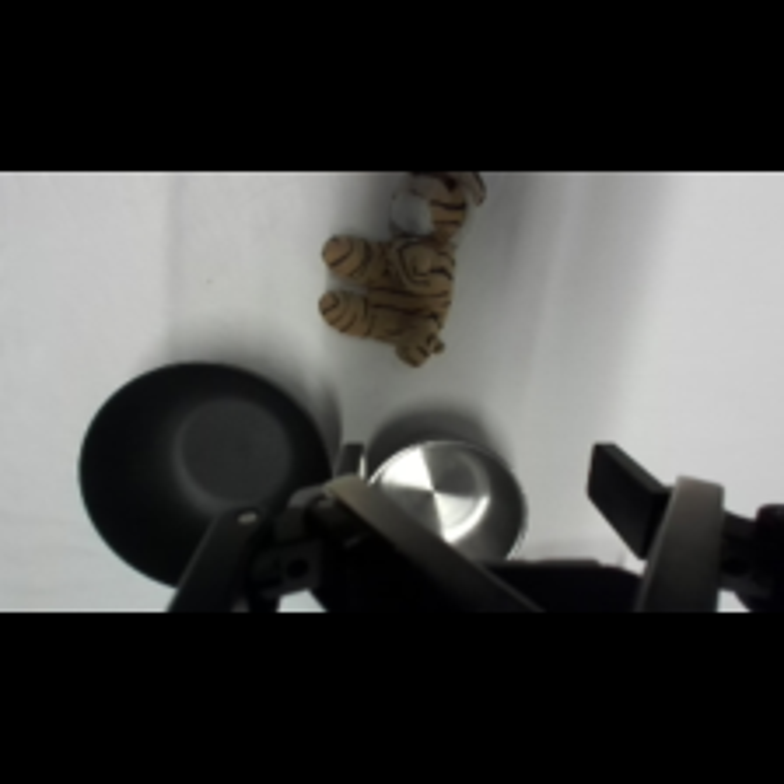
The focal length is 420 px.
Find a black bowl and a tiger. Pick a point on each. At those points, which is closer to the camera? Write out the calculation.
Black bowl: at (194, 460), depth ≈ 35.5 cm
Tiger: at (393, 281), depth ≈ 30.1 cm
Comparison: 30.1 < 35.5
Closer to the camera: tiger
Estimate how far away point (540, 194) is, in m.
0.33
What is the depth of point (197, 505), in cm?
36.1
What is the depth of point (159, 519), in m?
0.34
